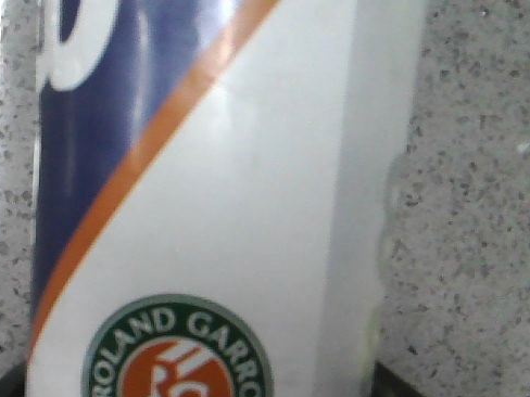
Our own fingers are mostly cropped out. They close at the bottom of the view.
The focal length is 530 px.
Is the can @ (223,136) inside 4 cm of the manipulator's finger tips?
no
